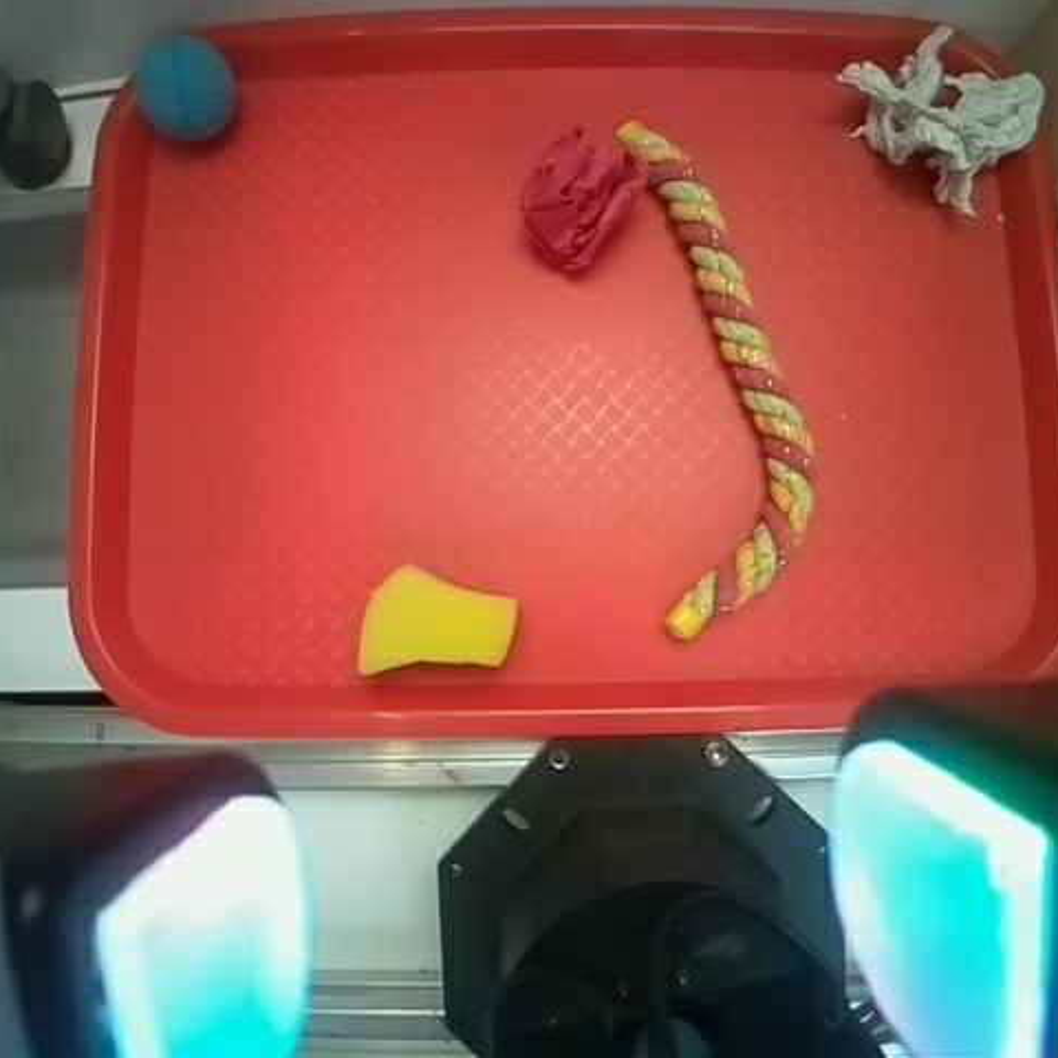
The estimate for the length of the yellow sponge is 2.4 inches.
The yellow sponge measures 1.4 inches across.
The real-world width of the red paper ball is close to 1.6 inches.
